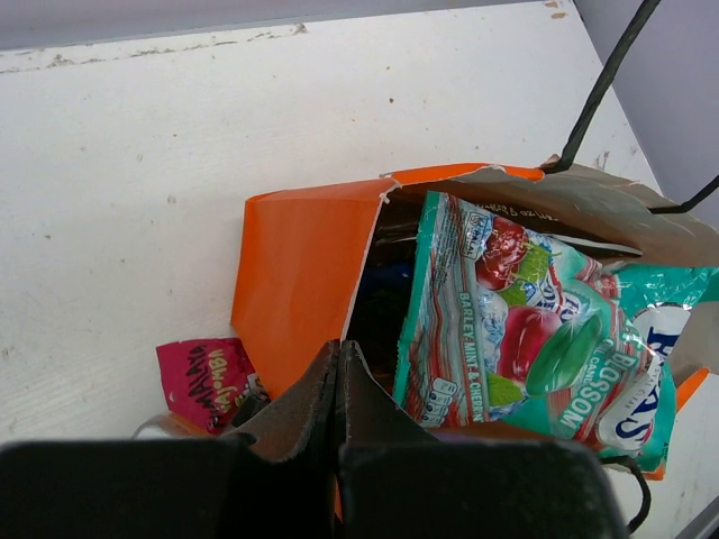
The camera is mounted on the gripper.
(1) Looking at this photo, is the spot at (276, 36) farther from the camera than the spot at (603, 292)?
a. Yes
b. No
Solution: a. Yes
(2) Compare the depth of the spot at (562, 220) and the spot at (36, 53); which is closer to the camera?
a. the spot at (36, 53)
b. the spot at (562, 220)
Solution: b. the spot at (562, 220)
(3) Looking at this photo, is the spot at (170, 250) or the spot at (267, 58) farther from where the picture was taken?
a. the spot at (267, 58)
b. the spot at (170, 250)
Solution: a. the spot at (267, 58)
